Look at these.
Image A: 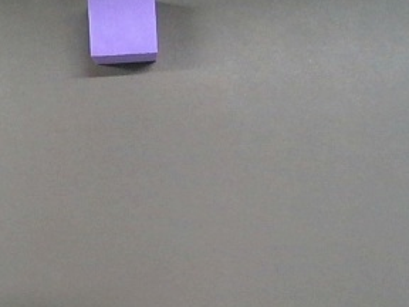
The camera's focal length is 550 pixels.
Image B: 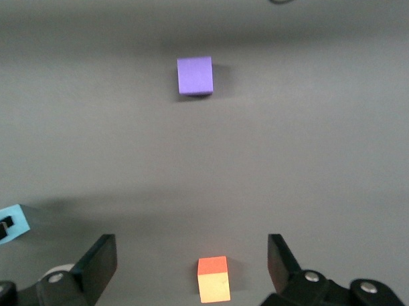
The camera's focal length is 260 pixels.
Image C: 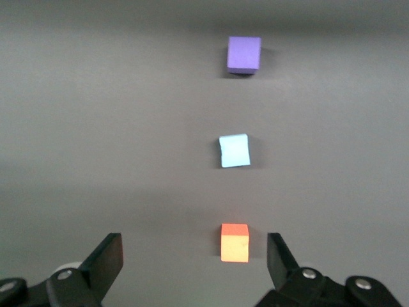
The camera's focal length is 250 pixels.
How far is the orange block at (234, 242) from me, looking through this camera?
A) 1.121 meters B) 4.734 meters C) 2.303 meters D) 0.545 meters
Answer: D
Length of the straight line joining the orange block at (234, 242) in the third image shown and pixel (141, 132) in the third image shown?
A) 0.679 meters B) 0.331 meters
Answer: B
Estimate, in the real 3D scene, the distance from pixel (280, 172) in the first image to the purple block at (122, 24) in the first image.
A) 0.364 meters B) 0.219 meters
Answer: B
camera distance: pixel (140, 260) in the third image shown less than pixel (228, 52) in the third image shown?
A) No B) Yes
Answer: A
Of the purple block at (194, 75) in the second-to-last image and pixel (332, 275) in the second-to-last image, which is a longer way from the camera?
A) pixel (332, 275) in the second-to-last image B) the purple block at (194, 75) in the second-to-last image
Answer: A
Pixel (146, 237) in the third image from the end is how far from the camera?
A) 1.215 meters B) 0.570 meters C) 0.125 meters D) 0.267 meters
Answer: B
